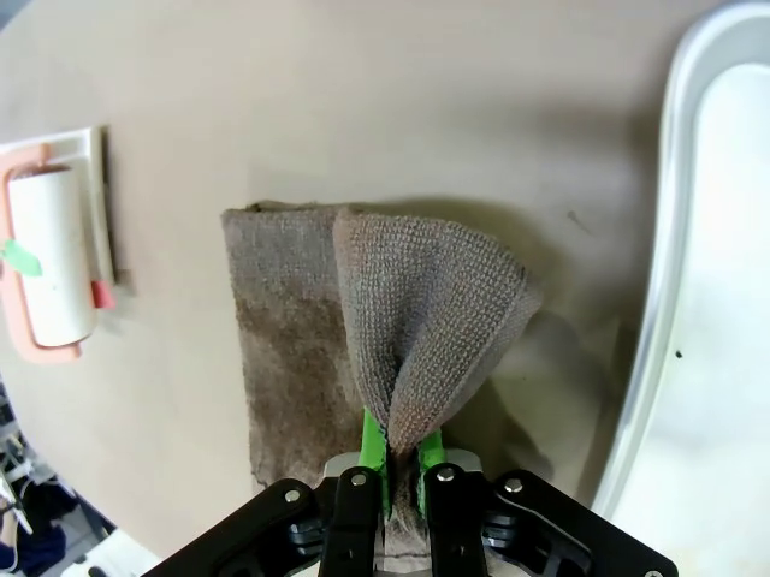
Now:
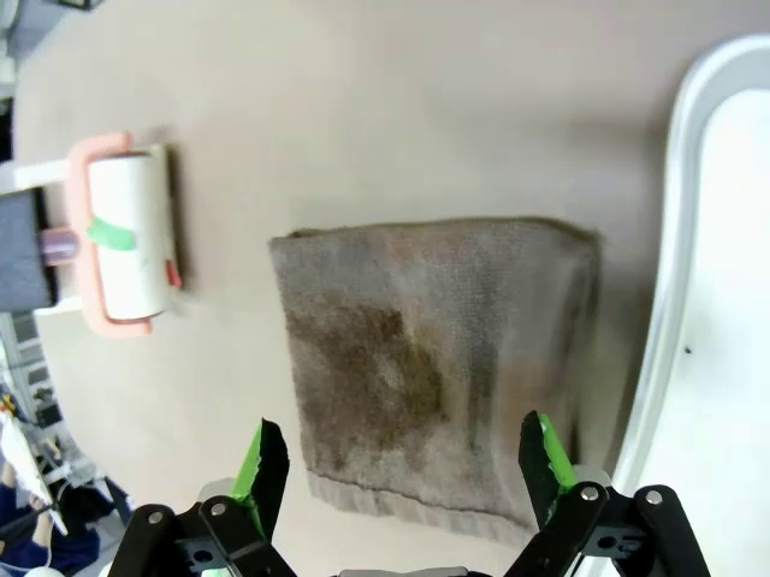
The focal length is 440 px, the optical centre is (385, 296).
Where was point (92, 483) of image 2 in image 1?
[54, 480]
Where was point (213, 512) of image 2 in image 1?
on the gripper
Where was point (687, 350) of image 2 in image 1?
[678, 354]
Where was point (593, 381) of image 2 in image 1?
[569, 390]
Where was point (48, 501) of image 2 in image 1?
[12, 500]
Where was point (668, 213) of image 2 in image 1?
[665, 204]
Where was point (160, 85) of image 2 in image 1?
[96, 64]
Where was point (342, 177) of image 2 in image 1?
[283, 159]
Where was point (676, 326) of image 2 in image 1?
[666, 331]
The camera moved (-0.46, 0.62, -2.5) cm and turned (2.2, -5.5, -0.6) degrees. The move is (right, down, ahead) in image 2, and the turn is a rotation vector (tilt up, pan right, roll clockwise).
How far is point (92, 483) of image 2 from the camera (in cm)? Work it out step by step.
In image 1: (54, 480)
Lens distortion: too large to triangulate
Depth ≈ 186.4 cm
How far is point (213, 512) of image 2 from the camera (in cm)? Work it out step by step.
In image 1: it moves with the camera, so can't triangulate
Depth ≈ 8.4 cm
